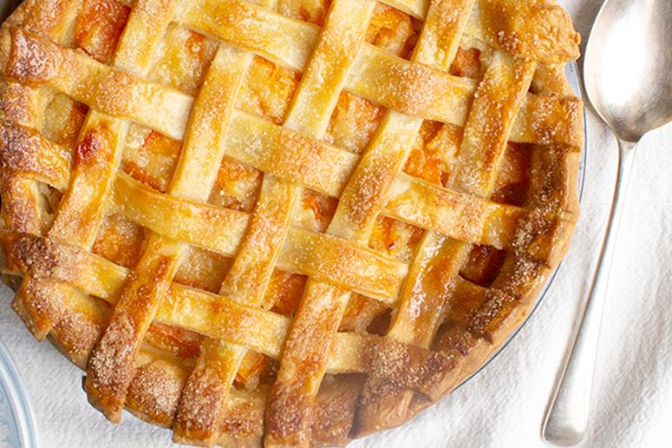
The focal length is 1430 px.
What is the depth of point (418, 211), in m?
0.549
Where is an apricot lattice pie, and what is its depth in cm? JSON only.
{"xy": [278, 144], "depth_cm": 54.8}
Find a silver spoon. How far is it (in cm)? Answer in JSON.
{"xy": [633, 104], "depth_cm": 61.3}
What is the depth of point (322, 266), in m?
0.547
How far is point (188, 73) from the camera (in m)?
0.559
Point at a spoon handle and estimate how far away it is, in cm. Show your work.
Pixel: (587, 332)
Edges: (560, 445), (631, 143)
Size in pixels = √((631 - 560)² + (445 - 143)²) = 310 px
Physical size ≈ 13.4 cm
Distance = focal length × physical size / size in pixels = 1430 × 13.4 / 310 = 61.8 cm
